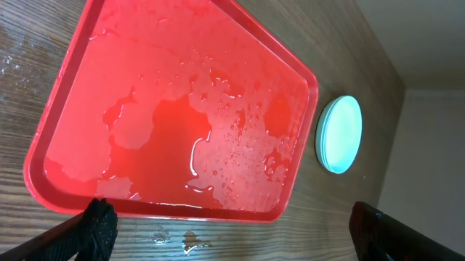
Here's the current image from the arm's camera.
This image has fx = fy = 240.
Operator: the red tray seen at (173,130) less than 50 cm from the end effector fingertips
Write 1 for yes and 0 for no.
Robot: 1
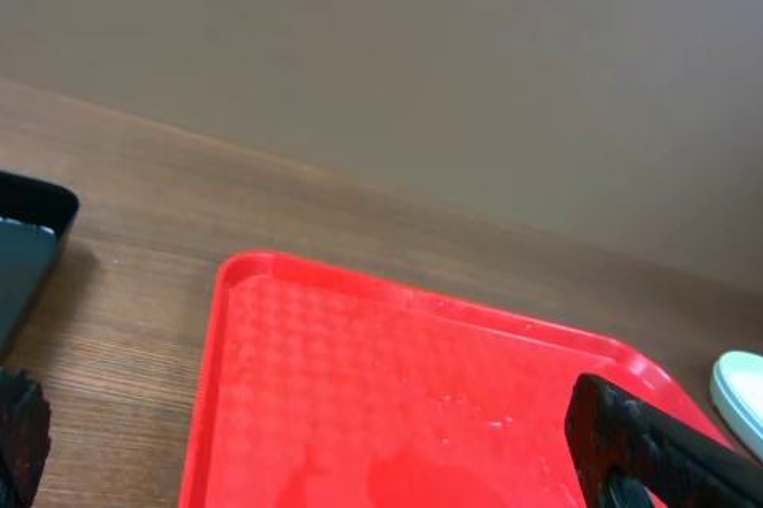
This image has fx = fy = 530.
Operator: the red tray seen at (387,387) less than 19 cm from the end effector fingertips
Write 1 for yes and 0 for no.
Robot: 0
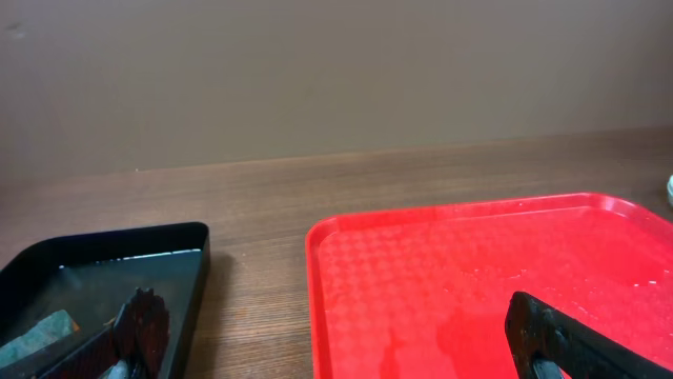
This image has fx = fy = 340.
Operator: the red tray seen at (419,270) less than 40 cm from the end effector fingertips
Write 1 for yes and 0 for no.
Robot: 1
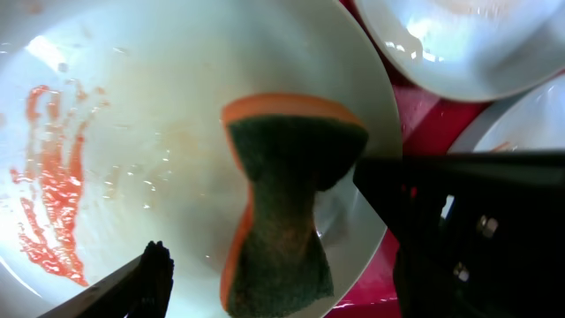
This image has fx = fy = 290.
Operator: the plate seen at (142,63) less than 10 cm from the end effector fingertips
Write 1 for yes and 0 for no.
Robot: 1
